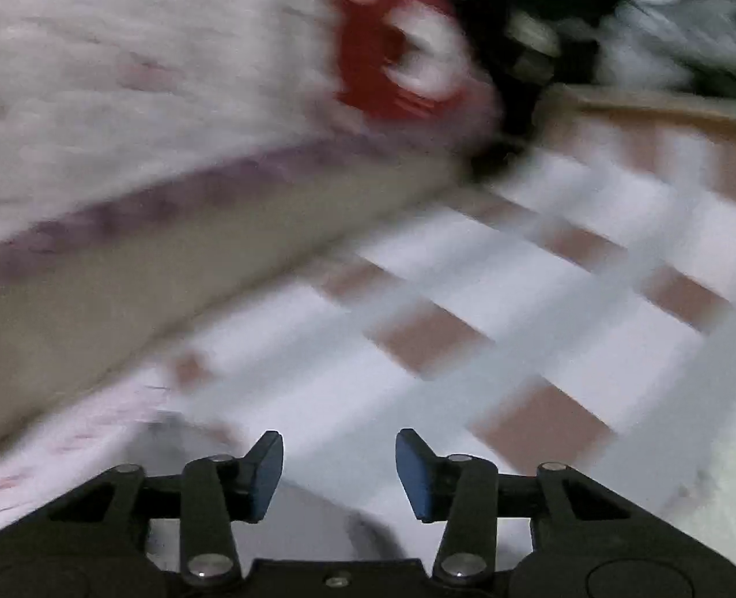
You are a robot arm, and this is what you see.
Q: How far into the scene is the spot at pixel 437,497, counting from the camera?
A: It's roughly 9.5 centimeters from the lens.
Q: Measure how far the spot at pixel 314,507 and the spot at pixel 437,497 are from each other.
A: Looks like 15.8 centimeters.
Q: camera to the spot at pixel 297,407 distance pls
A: Depth: 29.5 centimeters.
